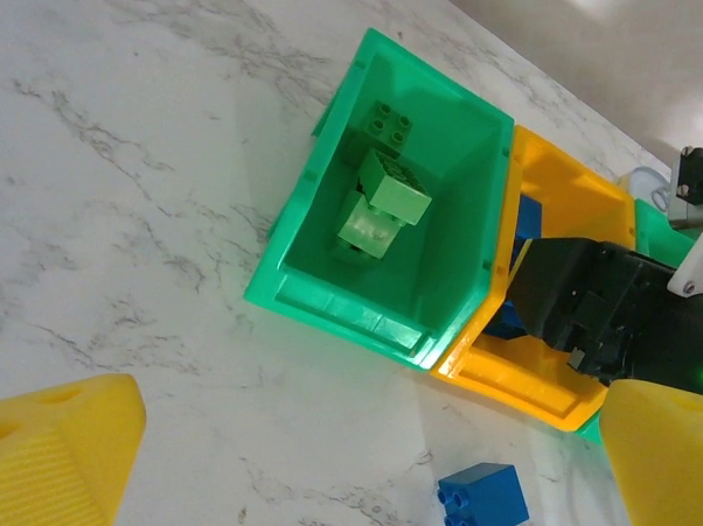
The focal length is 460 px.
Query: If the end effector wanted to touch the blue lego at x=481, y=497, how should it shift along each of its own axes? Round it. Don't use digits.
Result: right: six centimetres; down: eighteen centimetres; forward: ten centimetres
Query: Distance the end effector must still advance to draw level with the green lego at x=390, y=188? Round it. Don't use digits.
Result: seventeen centimetres
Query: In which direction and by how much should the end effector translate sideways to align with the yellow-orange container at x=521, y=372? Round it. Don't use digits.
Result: right: nine centimetres
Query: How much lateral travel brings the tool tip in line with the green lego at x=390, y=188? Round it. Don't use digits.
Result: right: one centimetre
